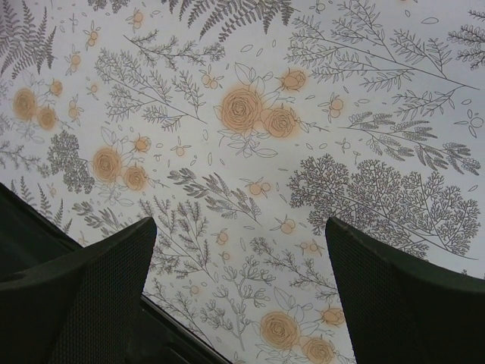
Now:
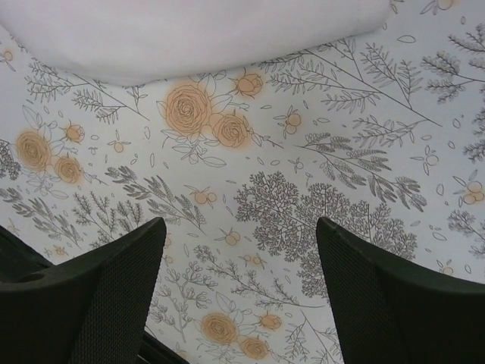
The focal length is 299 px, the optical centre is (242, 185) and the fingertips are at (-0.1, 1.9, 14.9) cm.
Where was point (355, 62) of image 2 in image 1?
[386, 47]
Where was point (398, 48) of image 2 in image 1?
[423, 29]
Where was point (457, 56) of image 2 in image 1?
[480, 26]
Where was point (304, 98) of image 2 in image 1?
[343, 85]
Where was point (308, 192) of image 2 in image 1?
[357, 170]
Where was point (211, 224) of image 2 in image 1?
[266, 214]
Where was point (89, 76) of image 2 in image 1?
[157, 94]
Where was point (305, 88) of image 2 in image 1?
[344, 75]
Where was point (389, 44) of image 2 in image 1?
[415, 27]
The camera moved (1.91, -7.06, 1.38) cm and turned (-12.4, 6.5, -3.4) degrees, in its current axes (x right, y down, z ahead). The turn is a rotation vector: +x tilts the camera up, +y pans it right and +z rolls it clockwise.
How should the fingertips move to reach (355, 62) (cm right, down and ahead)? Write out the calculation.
Match in image 1: (386, 47)
Lens distortion: small
Without the rotation = (386, 47) rotated by (12.4, -6.5, 3.4) degrees = (372, -22)
Parallax in y = -22 - 62 = -84 px
Pixels from centre = -22 - 185 = -207 px
Depth = (focal length * move down - pixels from centre * move ahead) / parallax = (299 * (-7.06) - (-207) * 1.38) / (-84) = (-2110.94 - (-285.66)) / (-84) = -1825.28 / (-84) = 21.7 cm
Right of the camera = (x - centre x) * depth / focal length = (355 - 242) * 21.7 / 299 = 8.2 cm
Down from the camera = (y - centre y) * depth / focal length = (62 - 185) * 21.7 / 299 = -8.9 cm
From the fingertips = (right, down, depth) - fingertips = (8.2, -8.9, 21.7) - (-0.1, 1.9, 14.9) = (8.3, -10.8, 6.8) cm
Would the fingertips close on that exact spot? no
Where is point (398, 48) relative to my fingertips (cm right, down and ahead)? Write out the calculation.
Match in image 1: (423, 29)
Lens distortion: small
Without the rotation = (423, 29) rotated by (12.4, -6.5, 3.4) degrees = (413, -39)
Parallax in y = -39 - 48 = -87 px
Pixels from centre = -39 - 185 = -224 px
Depth = (focal length * move down - pixels from centre * move ahead) / parallax = (299 * (-7.06) - (-224) * 1.38) / (-87) = (-2110.94 - (-309.12)) / (-87) = -1801.82 / (-87) = 20.7 cm
Right of the camera ~ 10.9 cm
Down from the camera ~ -9.6 cm
From the fingertips = (right, down, depth) - fingertips = (10.9, -9.6, 20.7) - (-0.1, 1.9, 14.9) = (11.0, -11.5, 5.8) cm
Would the fingertips close on that exact spot? no
